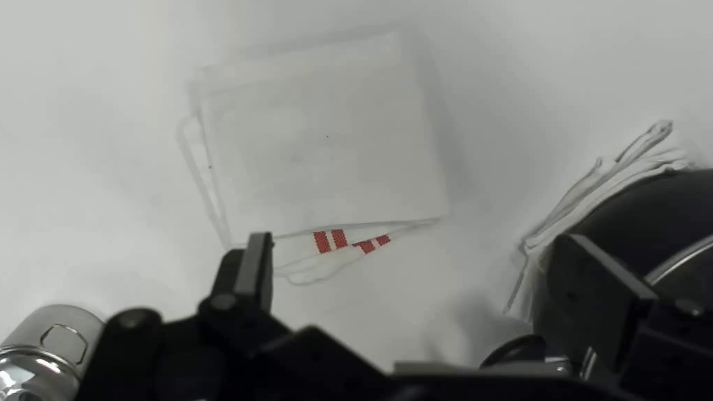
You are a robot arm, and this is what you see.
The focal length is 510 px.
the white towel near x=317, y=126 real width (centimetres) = 17.1
